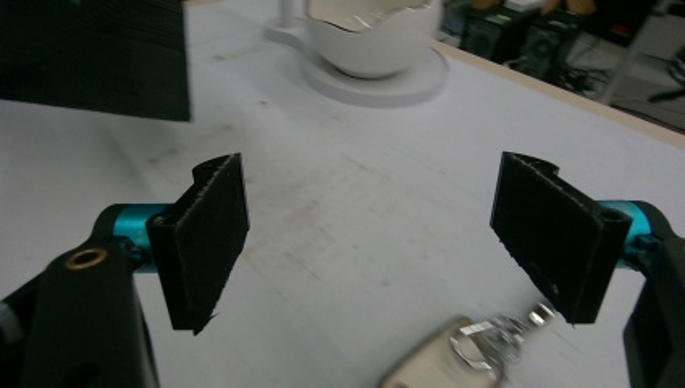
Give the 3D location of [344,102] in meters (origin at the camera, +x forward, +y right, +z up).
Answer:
(0.356, 0.003, 0.092)

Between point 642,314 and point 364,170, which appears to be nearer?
point 642,314

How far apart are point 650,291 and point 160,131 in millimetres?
336

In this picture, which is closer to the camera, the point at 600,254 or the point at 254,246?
the point at 600,254

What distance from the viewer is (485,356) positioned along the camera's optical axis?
0.17 metres

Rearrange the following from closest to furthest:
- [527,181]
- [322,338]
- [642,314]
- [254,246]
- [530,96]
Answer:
1. [642,314]
2. [527,181]
3. [322,338]
4. [254,246]
5. [530,96]

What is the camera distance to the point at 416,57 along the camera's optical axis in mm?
346

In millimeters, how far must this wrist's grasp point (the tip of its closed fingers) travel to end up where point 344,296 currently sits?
109

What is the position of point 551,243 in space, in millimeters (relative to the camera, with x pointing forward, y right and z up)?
(85, 51, -12)

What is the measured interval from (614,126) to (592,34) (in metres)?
2.62

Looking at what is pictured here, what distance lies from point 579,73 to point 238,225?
2161mm

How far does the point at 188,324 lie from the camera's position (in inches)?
2.95

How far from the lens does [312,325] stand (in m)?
0.19

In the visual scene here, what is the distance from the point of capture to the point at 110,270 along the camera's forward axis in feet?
0.21

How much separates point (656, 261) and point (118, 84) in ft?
0.82

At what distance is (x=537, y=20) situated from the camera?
1.52 meters

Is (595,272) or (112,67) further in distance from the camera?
(112,67)

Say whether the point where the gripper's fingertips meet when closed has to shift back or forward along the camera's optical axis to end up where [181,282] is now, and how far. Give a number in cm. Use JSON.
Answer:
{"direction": "back", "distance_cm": 4.0}

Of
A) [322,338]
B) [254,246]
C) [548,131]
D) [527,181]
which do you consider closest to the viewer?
[527,181]

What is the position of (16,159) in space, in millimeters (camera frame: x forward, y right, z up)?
(278, -259, 27)

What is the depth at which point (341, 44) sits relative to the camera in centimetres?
32.3

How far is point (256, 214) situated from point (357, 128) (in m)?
0.13

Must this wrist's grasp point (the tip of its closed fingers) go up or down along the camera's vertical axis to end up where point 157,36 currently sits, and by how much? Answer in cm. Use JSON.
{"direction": "up", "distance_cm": 9.4}

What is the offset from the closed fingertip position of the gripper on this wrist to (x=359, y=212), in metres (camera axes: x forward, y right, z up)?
(0.141, 0.004, -0.007)

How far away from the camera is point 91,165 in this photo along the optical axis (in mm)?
276

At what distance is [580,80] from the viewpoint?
1.76m

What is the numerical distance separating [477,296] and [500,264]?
3.2 centimetres
